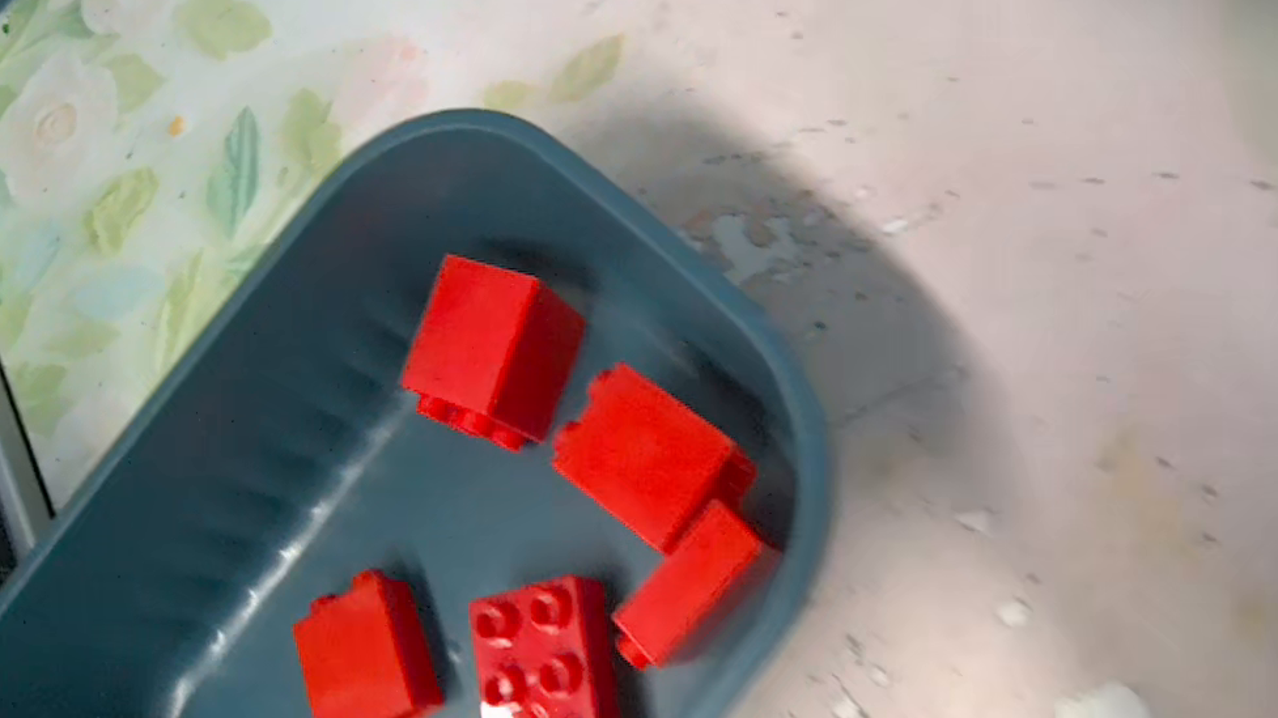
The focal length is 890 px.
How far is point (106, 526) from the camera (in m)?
0.24
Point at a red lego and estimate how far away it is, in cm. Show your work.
Location: (499, 335)
Edges: (465, 432), (521, 273)
Span in the image = sqrt((521 - 465)^2 + (432 - 273)^2) = 169 px
Real span ≈ 4.4 cm
Distance from the camera = focal length * real span / span in the image = 890 * 4.4 / 169 = 23.2 cm
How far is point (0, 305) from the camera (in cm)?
35.9
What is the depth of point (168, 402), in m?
0.23
